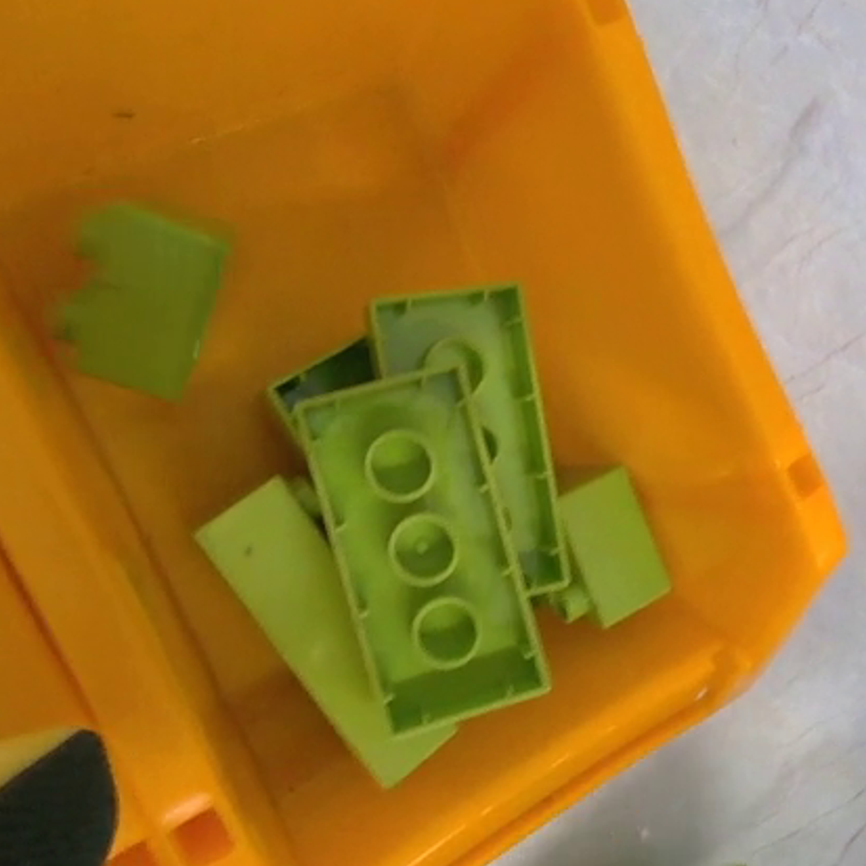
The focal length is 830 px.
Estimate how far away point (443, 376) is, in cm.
15.6
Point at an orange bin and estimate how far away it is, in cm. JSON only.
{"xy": [405, 122], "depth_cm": 19.6}
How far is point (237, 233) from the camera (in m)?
0.186
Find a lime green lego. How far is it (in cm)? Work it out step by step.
Pixel: (265, 546)
Endpoints: (237, 505), (417, 763)
Size in the image = √((417 − 237)² + (763 − 505)²) = 315 px
Physical size ≈ 6.2 cm
Depth = focal length × physical size / size in the image = 830 × 6.2 / 315 = 16.3 cm
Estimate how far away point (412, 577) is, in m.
0.150
